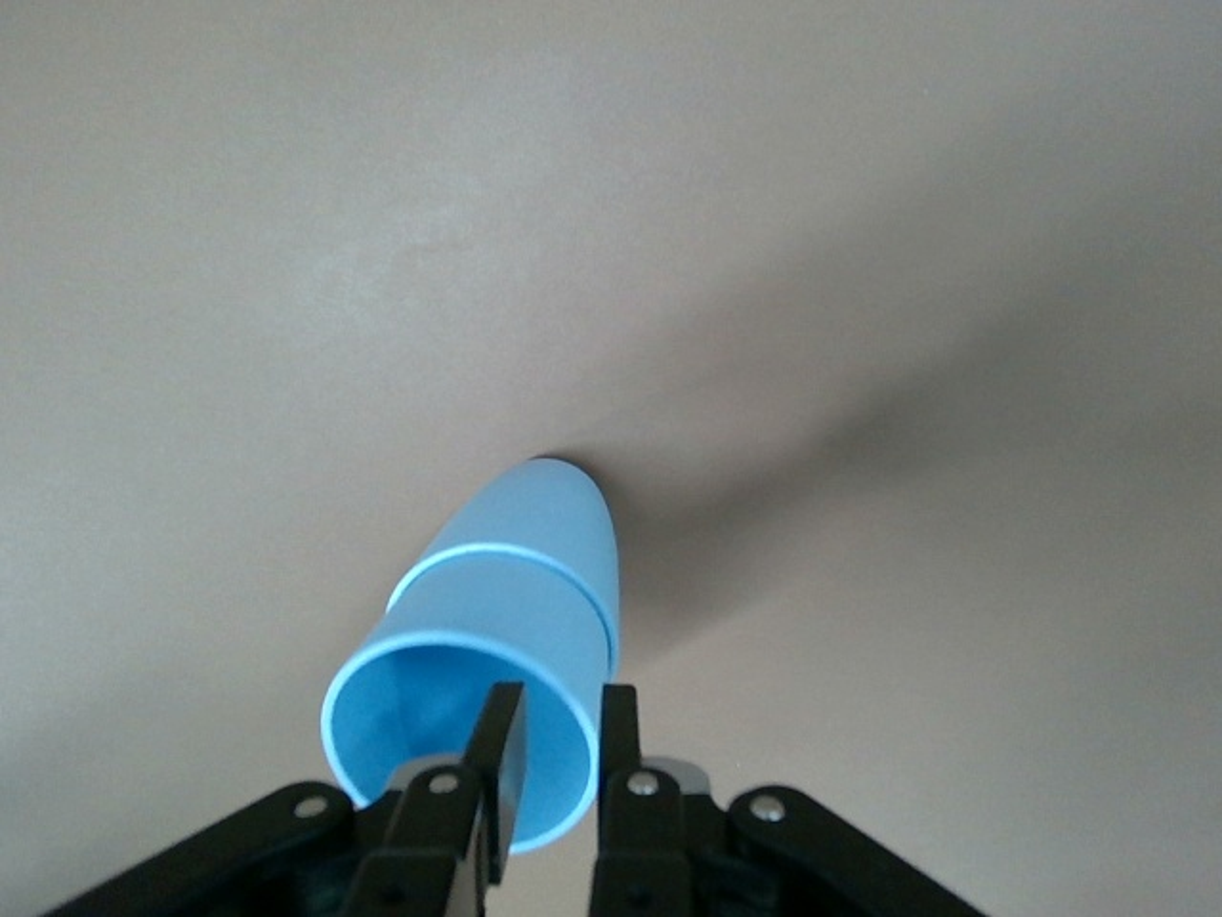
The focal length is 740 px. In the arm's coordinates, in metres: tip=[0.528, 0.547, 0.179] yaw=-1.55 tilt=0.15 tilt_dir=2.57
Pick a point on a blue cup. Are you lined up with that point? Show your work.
Blue cup: at (516, 595)
Where the gripper would land: (591, 624)
Offset right in the image ≈ -0.016 m
Offset up in the image ≈ 0.019 m
Image right, in the arm's axes = (cos(yaw), sin(yaw)) = (cos(-1.55), sin(-1.55)) = (0.021, -1.000)
Image up, in the arm's axes = (-sin(yaw), cos(yaw)) = (1.000, 0.021)
Move = offset right * image right + offset up * image up = -0.016 * (0.021, -1.000) + 0.019 * (1.000, 0.021) = (0.019, 0.016) m
Target = tip + move = (0.528, 0.547) + (0.019, 0.016) = (0.547, 0.563) m
Distance to move = sqrt(0.019^2 + 0.016^2) = 0.025 m
Lined up (within 0.02 m)? 0.025 >= 0.02, so no
